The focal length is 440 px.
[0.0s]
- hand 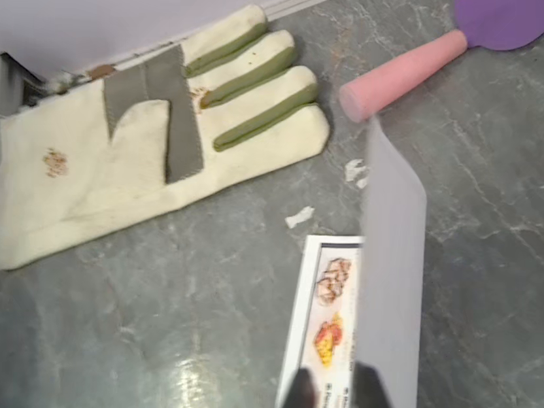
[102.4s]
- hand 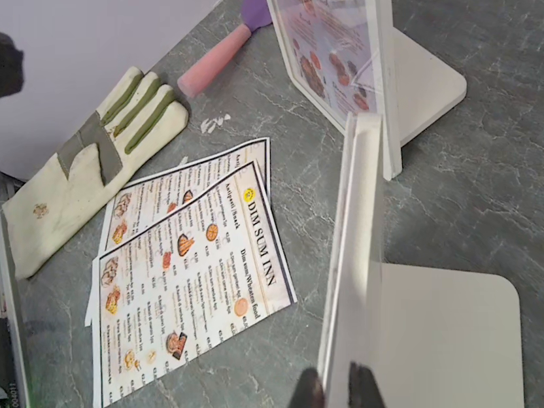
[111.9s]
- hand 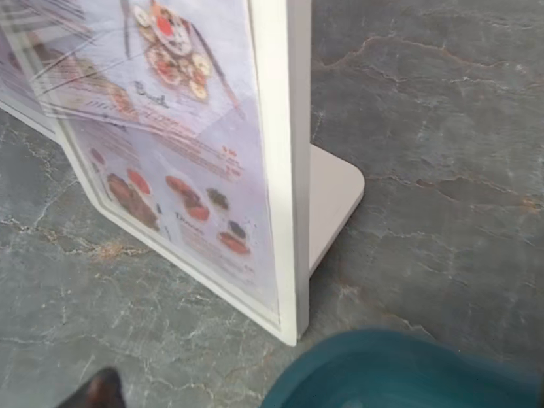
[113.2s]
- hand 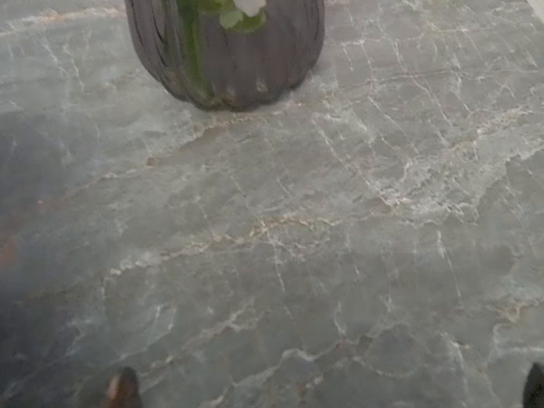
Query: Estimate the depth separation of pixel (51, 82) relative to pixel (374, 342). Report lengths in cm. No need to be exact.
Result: 8
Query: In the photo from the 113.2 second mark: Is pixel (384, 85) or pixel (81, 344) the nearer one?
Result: pixel (81, 344)
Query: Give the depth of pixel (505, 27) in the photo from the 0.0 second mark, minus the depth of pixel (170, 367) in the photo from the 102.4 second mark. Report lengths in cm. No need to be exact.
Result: -12
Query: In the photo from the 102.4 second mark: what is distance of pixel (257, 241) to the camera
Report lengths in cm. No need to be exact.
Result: 40
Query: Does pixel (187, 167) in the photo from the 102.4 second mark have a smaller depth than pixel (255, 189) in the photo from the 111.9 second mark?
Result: No
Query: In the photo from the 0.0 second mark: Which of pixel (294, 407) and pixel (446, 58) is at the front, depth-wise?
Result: pixel (294, 407)
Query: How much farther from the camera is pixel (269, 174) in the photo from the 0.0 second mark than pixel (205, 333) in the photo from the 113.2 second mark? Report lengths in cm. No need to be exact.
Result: 13
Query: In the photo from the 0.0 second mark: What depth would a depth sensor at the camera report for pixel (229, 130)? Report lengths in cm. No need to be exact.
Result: 32
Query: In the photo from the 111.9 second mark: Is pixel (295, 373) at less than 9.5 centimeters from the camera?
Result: No
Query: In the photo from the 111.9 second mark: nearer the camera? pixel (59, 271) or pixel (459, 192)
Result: pixel (459, 192)
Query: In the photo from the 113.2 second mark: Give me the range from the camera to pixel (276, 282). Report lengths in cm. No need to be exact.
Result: 19
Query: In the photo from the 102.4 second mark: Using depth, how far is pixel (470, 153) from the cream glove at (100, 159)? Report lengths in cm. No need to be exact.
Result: 42
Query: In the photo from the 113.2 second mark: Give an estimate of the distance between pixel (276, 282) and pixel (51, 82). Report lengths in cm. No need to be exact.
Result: 17
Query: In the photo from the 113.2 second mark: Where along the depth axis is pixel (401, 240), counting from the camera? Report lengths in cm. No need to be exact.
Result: 19
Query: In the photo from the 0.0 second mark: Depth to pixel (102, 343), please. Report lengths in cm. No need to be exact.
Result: 31
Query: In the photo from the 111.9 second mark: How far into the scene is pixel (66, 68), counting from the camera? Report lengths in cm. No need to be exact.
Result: 21
